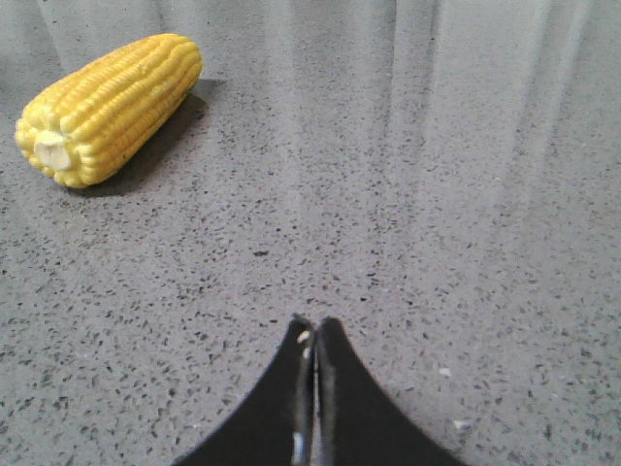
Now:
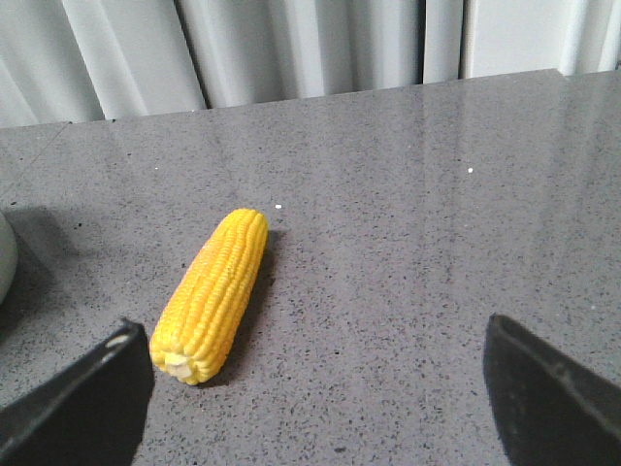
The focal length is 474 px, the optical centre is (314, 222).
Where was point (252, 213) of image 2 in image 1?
[185, 38]
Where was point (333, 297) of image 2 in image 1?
[274, 130]
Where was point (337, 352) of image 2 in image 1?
[271, 173]
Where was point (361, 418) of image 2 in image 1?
[293, 227]
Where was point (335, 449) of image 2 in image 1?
[254, 253]
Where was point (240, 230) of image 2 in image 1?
[164, 42]
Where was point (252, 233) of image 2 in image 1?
[180, 51]
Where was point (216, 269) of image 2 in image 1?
[124, 61]
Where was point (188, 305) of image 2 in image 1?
[76, 82]
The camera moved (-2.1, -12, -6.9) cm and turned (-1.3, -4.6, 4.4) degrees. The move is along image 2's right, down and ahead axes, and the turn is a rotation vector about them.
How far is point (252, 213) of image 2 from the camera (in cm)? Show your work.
In image 1: (185, 38)
Lens distortion: small
Without the rotation = (185, 38) rotated by (1.3, 4.6, -4.4) degrees = (210, 38)
Parallax in y = 38 - 213 = -175 px
Pixels from centre = 38 - 222 = -184 px
Depth = (focal length * move down - pixels from centre * move ahead) / parallax = (474 * (-12) - (-184) * (-6.9)) / (-175) = (-5688 - 1269.6) / (-175) = -6957.6 / (-175) = 39.8 cm
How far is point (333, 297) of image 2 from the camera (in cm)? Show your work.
In image 1: (274, 130)
Lens distortion: small
Without the rotation = (274, 130) rotated by (1.3, 4.6, -4.4) degrees = (305, 121)
Parallax in y = 121 - 297 = -176 px
Pixels from centre = 121 - 222 = -101 px
Depth = (focal length * move down - pixels from centre * move ahead) / parallax = (474 * (-12) - (-101) * (-6.9)) / (-176) = (-5688 - 696.9) / (-176) = -6384.9 / (-176) = 36.3 cm
